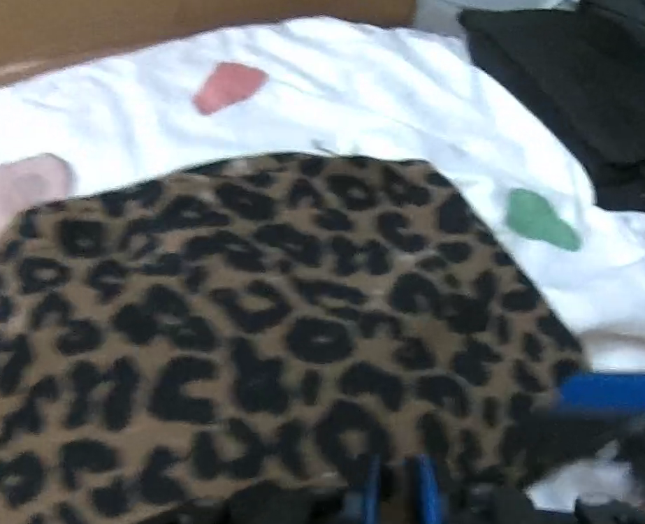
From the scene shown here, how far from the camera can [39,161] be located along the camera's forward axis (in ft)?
0.981

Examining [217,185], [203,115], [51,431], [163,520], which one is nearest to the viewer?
[163,520]

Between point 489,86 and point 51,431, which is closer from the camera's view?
point 51,431

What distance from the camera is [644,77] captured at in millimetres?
417

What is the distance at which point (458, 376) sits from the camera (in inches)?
7.56

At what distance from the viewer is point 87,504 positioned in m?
0.145

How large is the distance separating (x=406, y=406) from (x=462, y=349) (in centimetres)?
3.9

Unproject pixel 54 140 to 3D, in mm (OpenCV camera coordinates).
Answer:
(-186, -88, 315)

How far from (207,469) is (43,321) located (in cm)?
8.6

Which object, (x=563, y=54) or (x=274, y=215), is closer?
(x=274, y=215)

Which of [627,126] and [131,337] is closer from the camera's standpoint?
[131,337]

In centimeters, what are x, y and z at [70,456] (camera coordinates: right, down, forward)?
(-8.9, 6.2, 15.4)

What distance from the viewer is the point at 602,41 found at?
1.497 ft

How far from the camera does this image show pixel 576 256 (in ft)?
0.911

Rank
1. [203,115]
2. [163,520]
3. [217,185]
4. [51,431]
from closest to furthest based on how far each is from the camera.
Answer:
1. [163,520]
2. [51,431]
3. [217,185]
4. [203,115]

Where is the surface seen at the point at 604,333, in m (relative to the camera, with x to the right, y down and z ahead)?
(0.140, 0.033, 0.228)

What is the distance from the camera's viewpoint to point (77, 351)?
0.566ft

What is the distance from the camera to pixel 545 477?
17.5cm

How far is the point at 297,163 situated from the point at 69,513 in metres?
0.180

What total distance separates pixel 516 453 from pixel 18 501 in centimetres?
18.7

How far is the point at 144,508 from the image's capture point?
0.145m

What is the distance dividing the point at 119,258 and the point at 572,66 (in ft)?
1.335

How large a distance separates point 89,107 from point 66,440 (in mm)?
271
